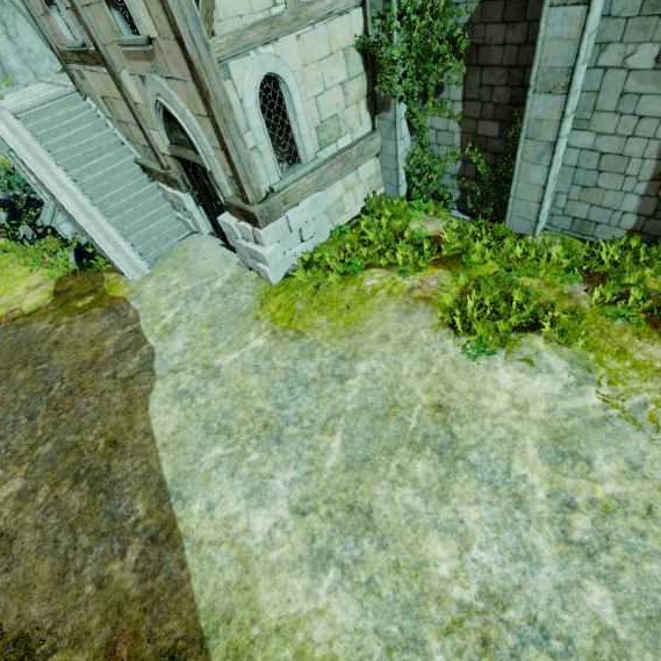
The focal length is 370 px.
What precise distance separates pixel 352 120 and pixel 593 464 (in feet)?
27.8

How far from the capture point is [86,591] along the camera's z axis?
5511 mm

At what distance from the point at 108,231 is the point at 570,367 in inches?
465

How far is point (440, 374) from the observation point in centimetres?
632

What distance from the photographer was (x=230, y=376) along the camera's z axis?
7.52m

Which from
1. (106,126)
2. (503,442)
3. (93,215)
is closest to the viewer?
(503,442)

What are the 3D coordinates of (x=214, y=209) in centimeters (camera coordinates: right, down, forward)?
(-315, -331, 1034)

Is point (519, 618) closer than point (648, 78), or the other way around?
point (519, 618)

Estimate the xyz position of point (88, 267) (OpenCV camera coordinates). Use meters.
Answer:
(-7.40, -1.93, 11.76)

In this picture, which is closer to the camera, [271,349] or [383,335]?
[383,335]

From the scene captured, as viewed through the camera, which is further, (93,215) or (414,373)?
(93,215)

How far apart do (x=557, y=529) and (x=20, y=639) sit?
7.23 metres

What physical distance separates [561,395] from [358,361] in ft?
11.0

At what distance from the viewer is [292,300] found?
857 centimetres

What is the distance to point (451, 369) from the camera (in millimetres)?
6302

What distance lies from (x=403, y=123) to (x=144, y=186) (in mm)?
7927

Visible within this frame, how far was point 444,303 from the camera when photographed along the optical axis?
7131mm

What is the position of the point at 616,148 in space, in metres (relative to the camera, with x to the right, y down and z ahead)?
(5.02, -3.20, 6.33)

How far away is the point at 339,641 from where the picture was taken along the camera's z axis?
14.3ft

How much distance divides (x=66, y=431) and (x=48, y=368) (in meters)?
2.28

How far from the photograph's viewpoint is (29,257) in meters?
12.9

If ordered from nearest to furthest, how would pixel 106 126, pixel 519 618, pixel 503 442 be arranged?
1. pixel 519 618
2. pixel 503 442
3. pixel 106 126

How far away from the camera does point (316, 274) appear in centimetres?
842
